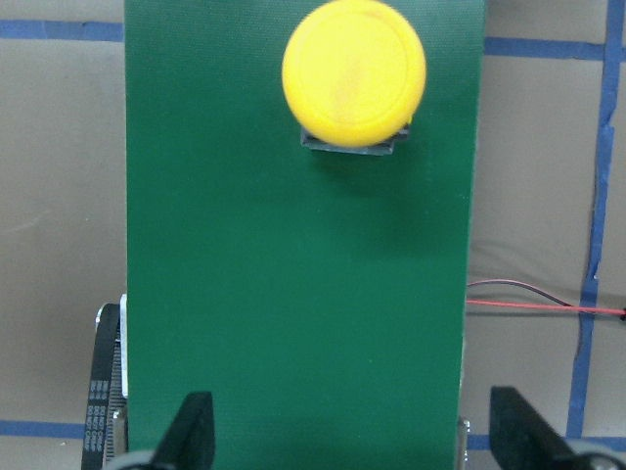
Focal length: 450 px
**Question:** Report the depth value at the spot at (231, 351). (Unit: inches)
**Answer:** ~7.9 in.

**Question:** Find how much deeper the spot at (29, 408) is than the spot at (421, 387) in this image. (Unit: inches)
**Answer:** ~3.0 in.

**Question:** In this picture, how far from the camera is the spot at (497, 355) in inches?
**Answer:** ~10.8 in.

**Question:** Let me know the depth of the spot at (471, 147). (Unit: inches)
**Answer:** ~7.5 in.

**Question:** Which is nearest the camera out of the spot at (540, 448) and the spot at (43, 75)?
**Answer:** The spot at (540, 448).

